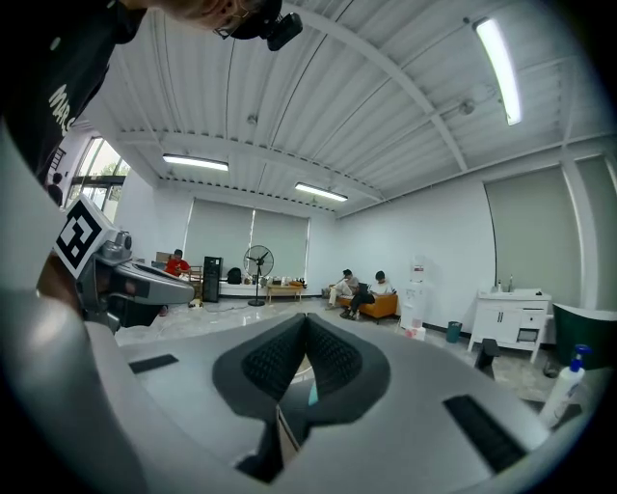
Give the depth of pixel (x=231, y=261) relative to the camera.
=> 3.59 m
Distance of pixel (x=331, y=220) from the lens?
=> 4.80 m
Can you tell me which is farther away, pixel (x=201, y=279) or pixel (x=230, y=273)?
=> pixel (x=230, y=273)
